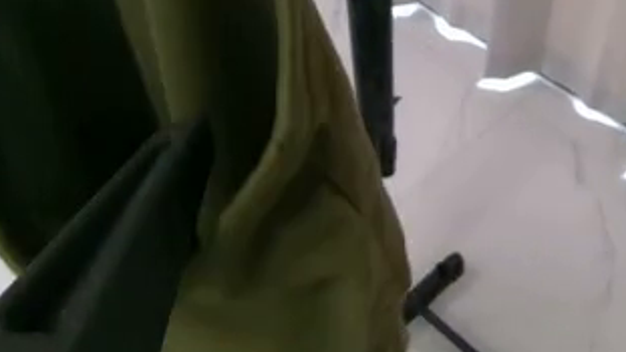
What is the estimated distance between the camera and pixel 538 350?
1093 mm

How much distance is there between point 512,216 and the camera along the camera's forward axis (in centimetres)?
126.0

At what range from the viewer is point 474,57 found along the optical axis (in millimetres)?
1540

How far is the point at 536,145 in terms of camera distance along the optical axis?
1.357 meters

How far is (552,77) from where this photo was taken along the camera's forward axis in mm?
1423

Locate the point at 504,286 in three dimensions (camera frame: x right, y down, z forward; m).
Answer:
(0.354, 0.204, 1.174)

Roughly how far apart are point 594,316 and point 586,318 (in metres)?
0.016

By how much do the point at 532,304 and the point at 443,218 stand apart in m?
0.243

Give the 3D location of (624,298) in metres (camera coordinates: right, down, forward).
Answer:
(0.566, 0.224, 1.122)

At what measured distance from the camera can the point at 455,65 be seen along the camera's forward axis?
1531 mm

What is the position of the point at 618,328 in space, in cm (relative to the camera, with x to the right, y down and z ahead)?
(53.9, 27.1, 109.2)

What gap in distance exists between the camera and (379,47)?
0.661 m

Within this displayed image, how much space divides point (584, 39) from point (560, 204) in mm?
352

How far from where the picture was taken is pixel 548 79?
1435 mm

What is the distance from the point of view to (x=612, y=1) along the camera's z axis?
115.8 centimetres

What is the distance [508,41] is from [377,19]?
863 millimetres
